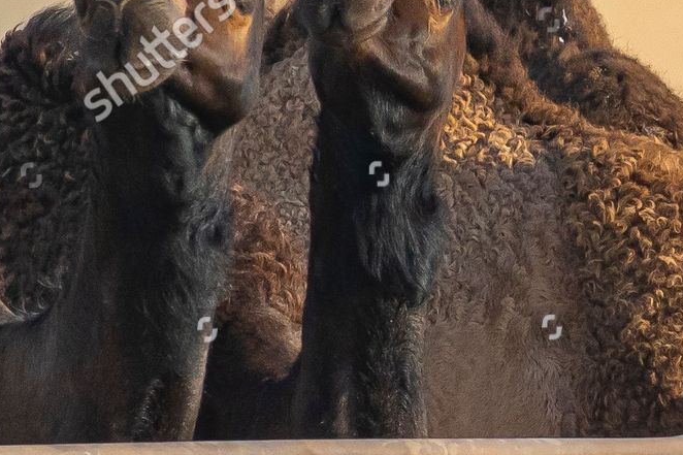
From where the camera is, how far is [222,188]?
6.85 meters

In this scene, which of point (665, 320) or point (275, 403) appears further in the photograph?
point (665, 320)

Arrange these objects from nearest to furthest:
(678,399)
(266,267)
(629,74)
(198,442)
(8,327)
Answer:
(198,442) → (8,327) → (266,267) → (678,399) → (629,74)

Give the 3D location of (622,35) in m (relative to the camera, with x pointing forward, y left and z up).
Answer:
(58.88, -3.95, 2.70)

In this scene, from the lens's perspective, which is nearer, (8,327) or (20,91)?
(8,327)

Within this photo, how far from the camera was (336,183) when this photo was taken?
290 inches

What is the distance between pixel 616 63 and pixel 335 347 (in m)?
6.84

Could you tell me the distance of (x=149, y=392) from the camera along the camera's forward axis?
22.4ft

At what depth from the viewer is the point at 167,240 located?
670 cm

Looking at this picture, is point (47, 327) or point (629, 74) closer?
point (47, 327)

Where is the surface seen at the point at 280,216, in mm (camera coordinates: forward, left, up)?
(12287, 180, 33)

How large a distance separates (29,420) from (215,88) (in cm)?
99

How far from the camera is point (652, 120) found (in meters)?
13.9

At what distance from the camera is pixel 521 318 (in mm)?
12483

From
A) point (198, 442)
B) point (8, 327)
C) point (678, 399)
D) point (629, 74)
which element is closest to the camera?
point (198, 442)

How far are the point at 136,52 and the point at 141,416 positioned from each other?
744 millimetres

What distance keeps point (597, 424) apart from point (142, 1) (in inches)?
227

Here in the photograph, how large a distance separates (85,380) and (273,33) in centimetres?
480

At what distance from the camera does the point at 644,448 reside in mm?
6869

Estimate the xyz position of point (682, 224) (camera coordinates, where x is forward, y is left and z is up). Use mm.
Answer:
(12335, -1005, 9)

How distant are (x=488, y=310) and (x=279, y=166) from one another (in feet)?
2.98

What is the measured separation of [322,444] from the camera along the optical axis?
21.3ft

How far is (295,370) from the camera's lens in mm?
7897
